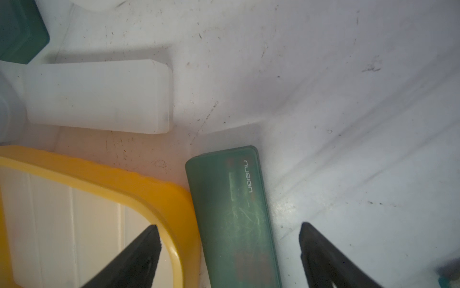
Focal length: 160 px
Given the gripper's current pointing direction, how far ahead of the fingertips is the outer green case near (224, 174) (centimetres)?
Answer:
5.5
